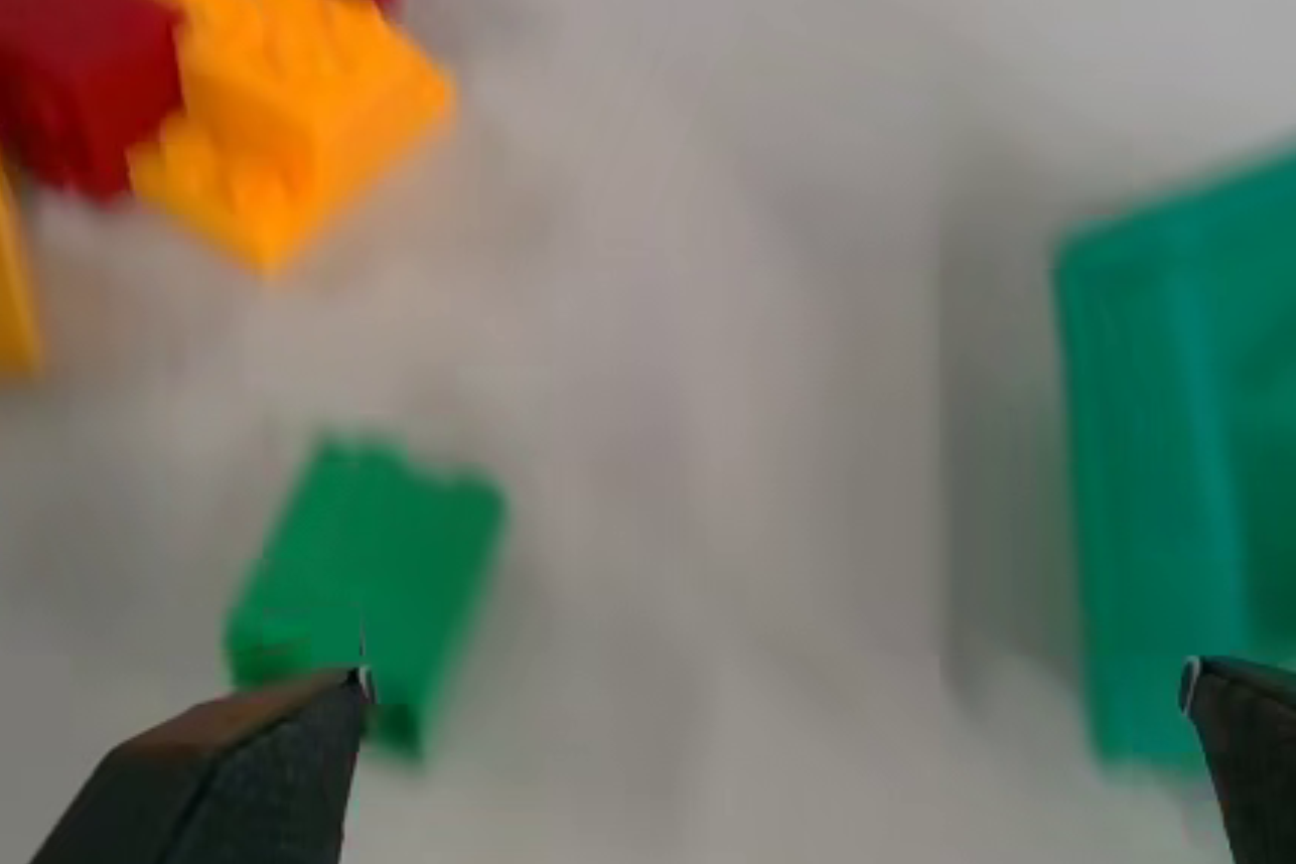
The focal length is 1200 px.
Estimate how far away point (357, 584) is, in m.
0.183
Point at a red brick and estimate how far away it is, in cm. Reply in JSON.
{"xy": [58, 46], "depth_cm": 20.4}
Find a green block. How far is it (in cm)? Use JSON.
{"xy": [373, 569], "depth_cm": 18.5}
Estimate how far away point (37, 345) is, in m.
0.211
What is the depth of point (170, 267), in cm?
22.8
